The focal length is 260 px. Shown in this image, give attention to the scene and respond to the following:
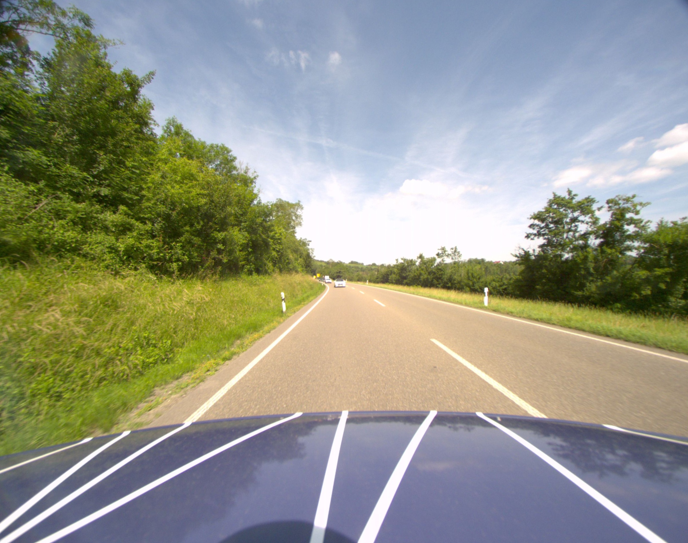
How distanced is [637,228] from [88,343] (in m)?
33.1

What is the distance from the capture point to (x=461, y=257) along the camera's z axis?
56.7 meters

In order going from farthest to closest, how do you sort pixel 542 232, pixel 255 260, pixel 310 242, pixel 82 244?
pixel 310 242 > pixel 542 232 > pixel 255 260 > pixel 82 244

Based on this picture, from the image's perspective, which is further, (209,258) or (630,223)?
(630,223)

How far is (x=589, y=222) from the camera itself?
25.8m

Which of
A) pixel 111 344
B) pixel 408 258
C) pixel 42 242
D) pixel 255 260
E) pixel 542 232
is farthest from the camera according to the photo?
pixel 408 258

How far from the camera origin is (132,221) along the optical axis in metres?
9.23

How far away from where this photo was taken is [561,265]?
2719cm

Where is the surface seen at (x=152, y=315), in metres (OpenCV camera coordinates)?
(-4.82, 1.11, 6.56)

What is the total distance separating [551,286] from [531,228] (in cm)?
662

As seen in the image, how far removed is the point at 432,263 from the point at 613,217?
33360 millimetres

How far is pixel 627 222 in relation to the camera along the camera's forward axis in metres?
21.7

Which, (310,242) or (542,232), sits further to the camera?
(310,242)

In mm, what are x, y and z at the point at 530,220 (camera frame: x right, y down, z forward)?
(20389, -5554, 28633)

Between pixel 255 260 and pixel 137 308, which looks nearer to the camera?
pixel 137 308

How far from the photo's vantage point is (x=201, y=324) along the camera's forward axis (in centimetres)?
816

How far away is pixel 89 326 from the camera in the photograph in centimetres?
543

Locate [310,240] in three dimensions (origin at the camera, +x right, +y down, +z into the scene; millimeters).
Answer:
(-8425, -7492, 65444)

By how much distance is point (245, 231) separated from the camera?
16952 millimetres

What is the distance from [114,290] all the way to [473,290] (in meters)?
44.9

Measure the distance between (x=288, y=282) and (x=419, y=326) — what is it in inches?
672

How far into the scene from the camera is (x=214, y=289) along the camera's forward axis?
34.5 feet

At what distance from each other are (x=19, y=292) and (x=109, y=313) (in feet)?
4.94
